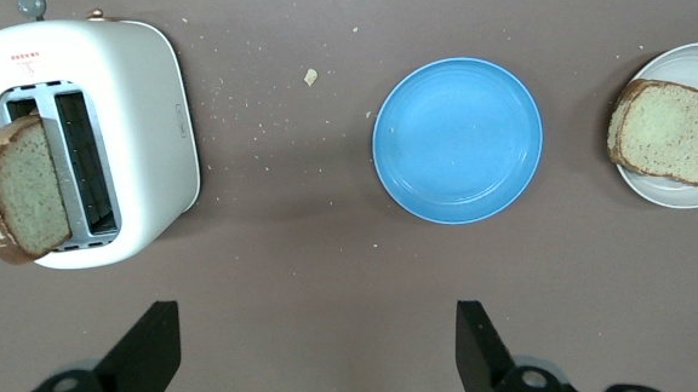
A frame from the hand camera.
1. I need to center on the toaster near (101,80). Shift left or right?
left
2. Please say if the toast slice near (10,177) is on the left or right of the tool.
left
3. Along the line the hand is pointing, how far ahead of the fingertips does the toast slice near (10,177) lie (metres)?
~0.192 metres
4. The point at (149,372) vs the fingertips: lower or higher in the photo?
lower
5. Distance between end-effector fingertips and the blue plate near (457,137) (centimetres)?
~42.7 centimetres
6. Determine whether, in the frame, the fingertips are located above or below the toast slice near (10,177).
below
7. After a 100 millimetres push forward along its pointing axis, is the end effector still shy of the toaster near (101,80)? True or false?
true
